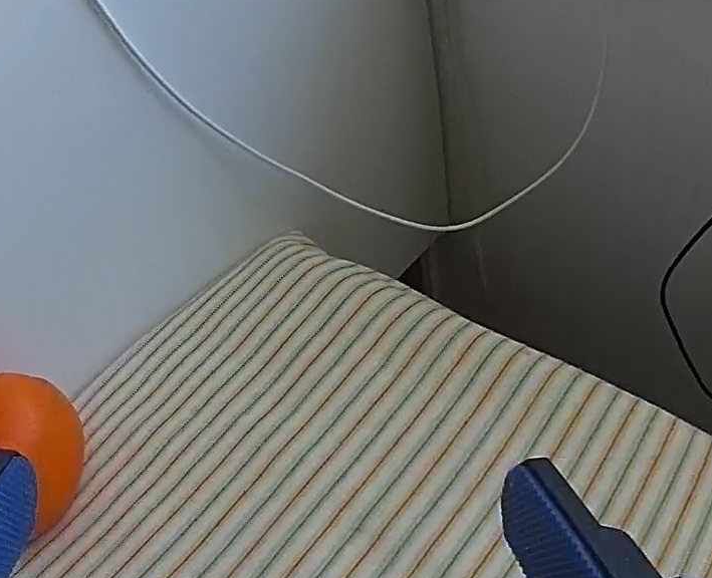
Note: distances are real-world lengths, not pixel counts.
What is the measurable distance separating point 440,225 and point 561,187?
130 mm

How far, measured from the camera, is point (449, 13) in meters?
0.34

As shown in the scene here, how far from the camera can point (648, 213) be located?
12.52 inches

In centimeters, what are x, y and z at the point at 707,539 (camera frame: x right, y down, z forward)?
(12.7, 8.6, 17.9)

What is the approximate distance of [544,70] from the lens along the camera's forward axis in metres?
0.32

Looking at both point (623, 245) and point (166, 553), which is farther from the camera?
point (623, 245)

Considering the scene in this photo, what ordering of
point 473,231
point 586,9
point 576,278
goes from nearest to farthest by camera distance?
1. point 586,9
2. point 576,278
3. point 473,231

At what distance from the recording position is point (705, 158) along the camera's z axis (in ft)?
0.90

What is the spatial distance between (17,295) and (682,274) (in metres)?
0.34

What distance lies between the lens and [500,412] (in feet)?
0.76

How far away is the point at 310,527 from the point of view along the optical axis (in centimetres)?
21.0

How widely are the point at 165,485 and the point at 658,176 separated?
286 mm

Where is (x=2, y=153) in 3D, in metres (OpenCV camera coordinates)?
(-0.132, -0.052, 0.202)

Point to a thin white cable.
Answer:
(161,80)

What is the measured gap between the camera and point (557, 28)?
0.979 feet

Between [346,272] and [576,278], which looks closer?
[346,272]

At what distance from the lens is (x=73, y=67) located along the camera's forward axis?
0.21 m

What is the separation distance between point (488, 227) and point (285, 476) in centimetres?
25.5
